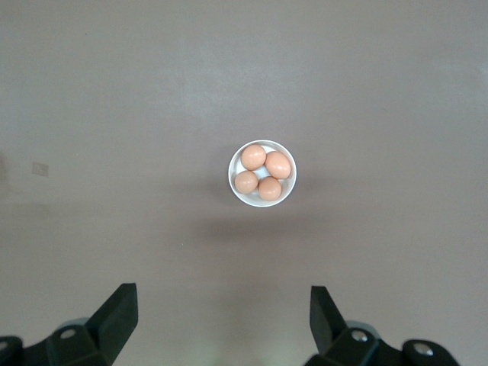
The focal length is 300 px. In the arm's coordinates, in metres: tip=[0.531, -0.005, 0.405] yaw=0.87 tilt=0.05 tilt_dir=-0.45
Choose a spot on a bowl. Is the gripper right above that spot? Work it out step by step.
Bowl: at (232, 184)
Where the gripper would land: (234, 184)
Error right in the picture ~ -0.004 m
Error up in the picture ~ -0.002 m
Picture right, in the arm's axes = (cos(yaw), sin(yaw)) = (cos(0.87), sin(0.87)) = (0.645, 0.764)
Picture up, in the arm's axes = (-sin(yaw), cos(yaw)) = (-0.764, 0.645)
Move = error right * picture right + error up * picture up = -0.004 * (0.645, 0.764) + (-0.002) * (-0.764, 0.645) = (-0.001, -0.004) m
Goal = tip + move = (0.531, -0.005) + (-0.001, -0.004) = (0.530, -0.009) m
Length of the move = sqrt((-0.001)**2 + (-0.004)**2) = 0.004 m
Lined up (within 0.02 m)? 0.004 < 0.02, so yes
